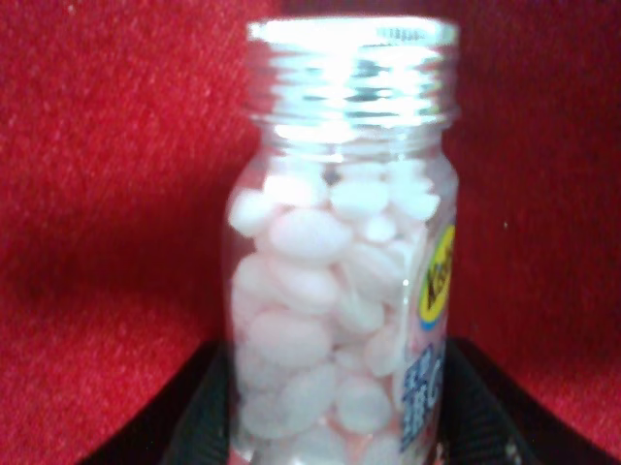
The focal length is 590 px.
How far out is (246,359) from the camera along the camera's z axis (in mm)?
99

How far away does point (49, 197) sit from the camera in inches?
4.44

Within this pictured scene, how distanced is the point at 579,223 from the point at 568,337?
0.03 metres

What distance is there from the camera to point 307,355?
0.09m

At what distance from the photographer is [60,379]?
4.98 inches

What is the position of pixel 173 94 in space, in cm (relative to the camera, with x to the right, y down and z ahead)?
(-2.5, -2.5, 10.8)

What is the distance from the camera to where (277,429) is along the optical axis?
0.322ft

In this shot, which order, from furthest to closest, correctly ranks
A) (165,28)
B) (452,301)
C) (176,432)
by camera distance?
(452,301) → (165,28) → (176,432)

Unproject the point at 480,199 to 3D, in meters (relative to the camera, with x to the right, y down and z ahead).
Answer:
(0.034, -0.006, 0.118)

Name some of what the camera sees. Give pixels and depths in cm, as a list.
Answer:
- bottle (341, 291): 9.0 cm

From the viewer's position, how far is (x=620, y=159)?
11.7 centimetres

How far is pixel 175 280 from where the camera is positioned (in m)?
0.12

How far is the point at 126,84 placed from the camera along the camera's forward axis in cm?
10.7

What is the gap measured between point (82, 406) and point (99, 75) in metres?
0.07

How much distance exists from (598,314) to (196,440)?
3.52 inches

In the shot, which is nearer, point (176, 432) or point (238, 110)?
point (176, 432)

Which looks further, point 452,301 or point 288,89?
point 452,301

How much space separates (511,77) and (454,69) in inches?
0.48
